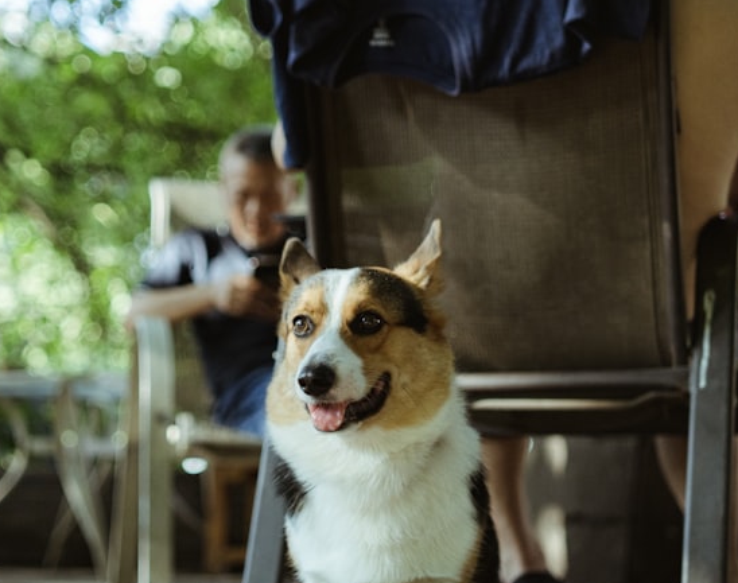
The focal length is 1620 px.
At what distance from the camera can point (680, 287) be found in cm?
282

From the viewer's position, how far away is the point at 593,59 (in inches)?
111

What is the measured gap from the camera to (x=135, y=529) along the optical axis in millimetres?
5868

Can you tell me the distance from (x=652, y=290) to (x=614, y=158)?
243 mm

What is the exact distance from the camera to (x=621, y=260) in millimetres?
2857

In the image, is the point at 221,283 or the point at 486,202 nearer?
the point at 486,202

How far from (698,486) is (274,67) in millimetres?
1088

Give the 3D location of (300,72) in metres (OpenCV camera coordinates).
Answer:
(-0.12, -0.40, 2.94)

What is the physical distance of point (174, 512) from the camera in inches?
372

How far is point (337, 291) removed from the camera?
7.83 ft

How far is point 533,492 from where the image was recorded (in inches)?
211

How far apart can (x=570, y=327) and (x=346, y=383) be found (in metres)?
0.73

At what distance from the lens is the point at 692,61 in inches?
115

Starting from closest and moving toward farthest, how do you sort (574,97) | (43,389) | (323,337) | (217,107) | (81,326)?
1. (323,337)
2. (574,97)
3. (43,389)
4. (217,107)
5. (81,326)

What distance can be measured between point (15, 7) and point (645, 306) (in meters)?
10.5

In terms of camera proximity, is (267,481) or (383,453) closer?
(383,453)

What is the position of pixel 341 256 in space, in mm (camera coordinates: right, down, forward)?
(-52, -67, 3066)

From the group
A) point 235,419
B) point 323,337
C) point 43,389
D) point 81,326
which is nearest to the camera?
point 323,337

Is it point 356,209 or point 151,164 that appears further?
point 151,164

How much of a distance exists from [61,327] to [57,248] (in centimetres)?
556

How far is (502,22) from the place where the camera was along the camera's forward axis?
110 inches

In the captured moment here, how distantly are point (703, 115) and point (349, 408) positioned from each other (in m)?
1.03

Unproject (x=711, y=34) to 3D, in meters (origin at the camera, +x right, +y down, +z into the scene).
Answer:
(0.63, -0.47, 2.93)
